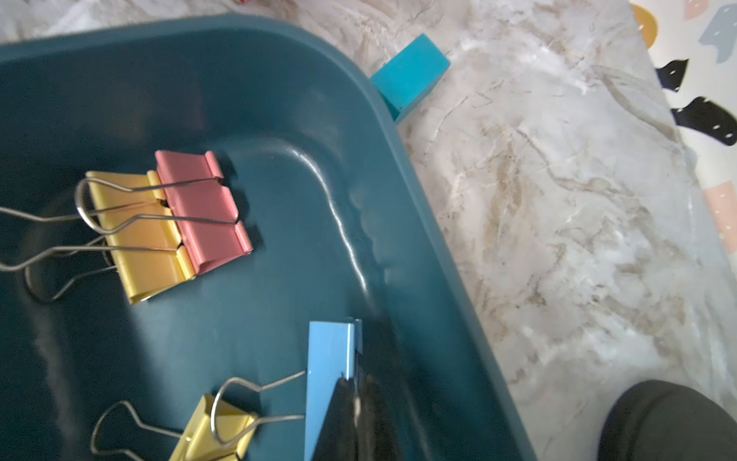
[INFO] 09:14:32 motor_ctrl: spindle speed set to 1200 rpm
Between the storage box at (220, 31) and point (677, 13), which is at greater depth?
Point (677, 13).

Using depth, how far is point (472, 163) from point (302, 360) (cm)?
15.2 centimetres.

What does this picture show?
A dark teal tray on a marble-patterned surface holds yellow, pink and blue binder clips, with a bright blue block just outside it and a dark rounded object nearby.

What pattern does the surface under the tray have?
It has a marble-like pattern of pale white and grey with brownish veins.

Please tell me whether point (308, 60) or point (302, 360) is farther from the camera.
Point (302, 360).

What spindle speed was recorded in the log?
The spindle speed was set to 1200 rpm.

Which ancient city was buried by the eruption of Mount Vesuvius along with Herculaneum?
Pompeii

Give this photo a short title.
Colourful binder clips in a tray

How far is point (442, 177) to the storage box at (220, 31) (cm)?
13.6 centimetres.

